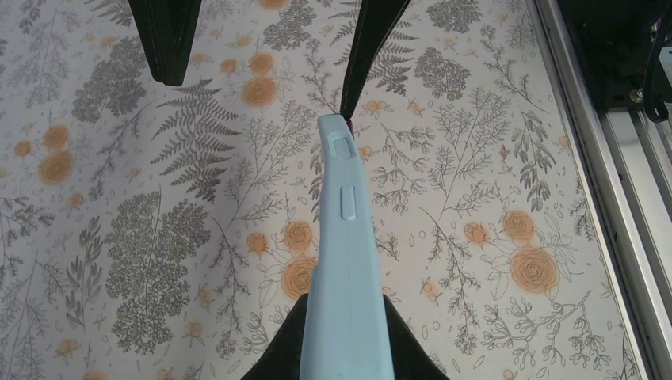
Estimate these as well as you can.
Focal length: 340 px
**Question:** Quick one: depth of the case at (346, 237), in centimeters? No need to be exact.
**Answer:** About 8 cm

**Question:** The surface at (154, 315) — depth, in centimeters? No need to be exact.
**Answer:** About 31 cm

**Question:** Distance of the surface at (189, 108) from the lens, in centimeters? No need to be exact.
**Answer:** About 39 cm

**Question:** Measured from the camera, is the surface at (192, 102) farther than the surface at (492, 259)? Yes or no?
**Answer:** Yes

